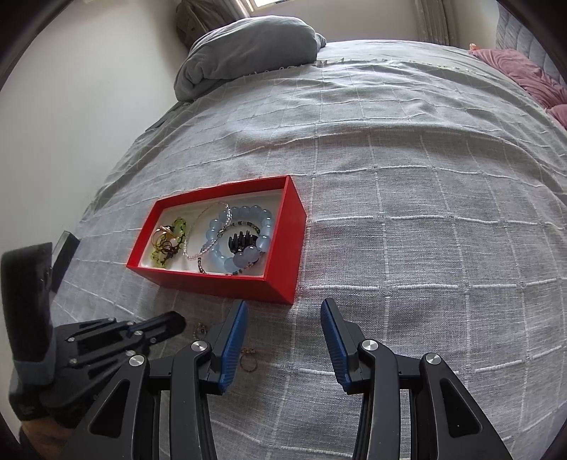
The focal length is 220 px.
Q: how far behind point (291, 158), depth-wise, is point (211, 113)?
[1] 13 cm
[2] 7 cm
[3] 4 cm
[4] 23 cm
A: [4]
Q: Range to point (271, 344)?
[1] 9 cm
[2] 17 cm
[3] 30 cm
[4] 5 cm
A: [2]
Q: What distance is point (318, 178) from the camera at?
[1] 39 cm
[2] 24 cm
[3] 62 cm
[4] 15 cm
A: [2]
Q: Tell me the distance from the viewpoint to point (206, 247).
[1] 30 cm
[2] 11 cm
[3] 18 cm
[4] 49 cm
A: [3]
